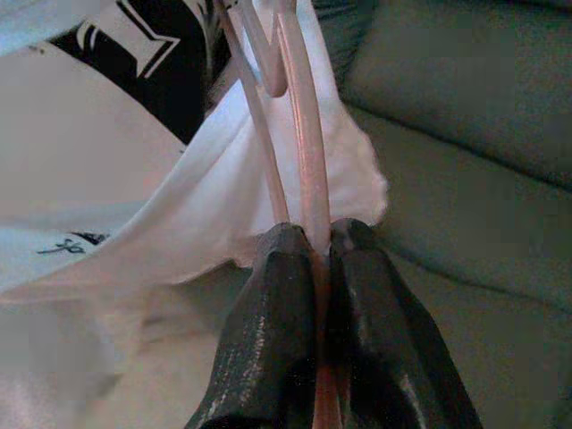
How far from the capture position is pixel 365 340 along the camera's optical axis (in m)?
0.059

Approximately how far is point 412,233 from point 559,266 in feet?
0.582

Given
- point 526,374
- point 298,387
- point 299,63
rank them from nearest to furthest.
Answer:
point 298,387
point 299,63
point 526,374

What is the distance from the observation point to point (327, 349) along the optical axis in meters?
0.076

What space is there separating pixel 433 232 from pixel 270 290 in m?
0.465

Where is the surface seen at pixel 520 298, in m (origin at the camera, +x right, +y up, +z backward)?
(0.270, -0.103, -0.407)

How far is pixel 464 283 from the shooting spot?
429 millimetres

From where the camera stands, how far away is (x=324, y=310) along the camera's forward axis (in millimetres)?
78

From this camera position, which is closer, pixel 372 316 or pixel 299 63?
pixel 372 316

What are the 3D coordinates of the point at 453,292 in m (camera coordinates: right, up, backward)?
(0.196, -0.098, -0.416)

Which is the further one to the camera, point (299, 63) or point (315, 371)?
point (299, 63)

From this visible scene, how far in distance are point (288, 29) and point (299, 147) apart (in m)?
0.030

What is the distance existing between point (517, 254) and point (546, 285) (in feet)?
0.161

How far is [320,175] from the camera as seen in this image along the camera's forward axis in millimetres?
88

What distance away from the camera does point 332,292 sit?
0.076 meters

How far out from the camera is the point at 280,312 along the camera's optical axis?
0.061m

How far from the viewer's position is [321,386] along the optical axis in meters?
0.076
